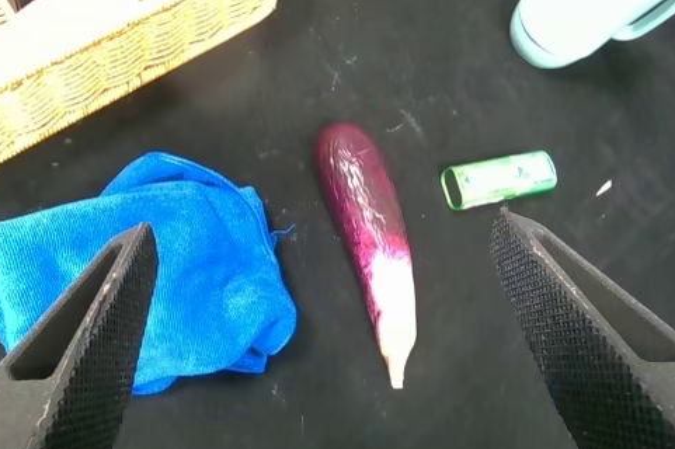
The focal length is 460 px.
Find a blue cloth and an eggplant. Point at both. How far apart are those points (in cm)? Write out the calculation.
Blue cloth: at (222, 310), depth ~ 23.8 cm
Eggplant: at (357, 185), depth ~ 28.2 cm
Gap in the image plane ~ 10.5 cm
Depth gap = 28.2 - 23.8 = 4.4 cm
Total distance = sqrt(gap in the image plane**2 + depth gap**2) = sqrt(10.5**2 + 4.4**2) = 11.4 cm
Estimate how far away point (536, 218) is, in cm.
34.2
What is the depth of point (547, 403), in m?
0.31
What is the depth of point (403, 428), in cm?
28.4
